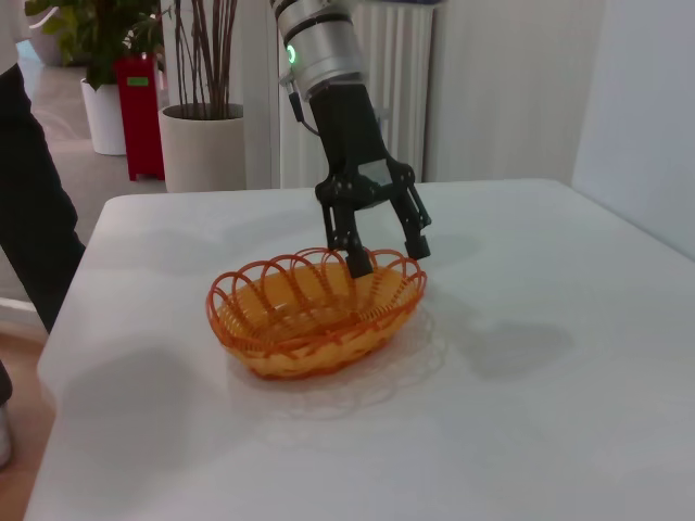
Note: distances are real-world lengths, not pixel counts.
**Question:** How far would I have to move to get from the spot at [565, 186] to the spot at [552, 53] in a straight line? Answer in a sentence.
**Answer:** I get 0.447 m.

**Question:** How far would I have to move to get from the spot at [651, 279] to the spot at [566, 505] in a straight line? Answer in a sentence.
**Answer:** I get 0.323 m.

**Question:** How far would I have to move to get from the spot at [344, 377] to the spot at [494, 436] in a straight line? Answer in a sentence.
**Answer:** I get 0.109 m.

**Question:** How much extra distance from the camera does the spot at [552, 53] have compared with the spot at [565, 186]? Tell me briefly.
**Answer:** Estimated 0.338 m.

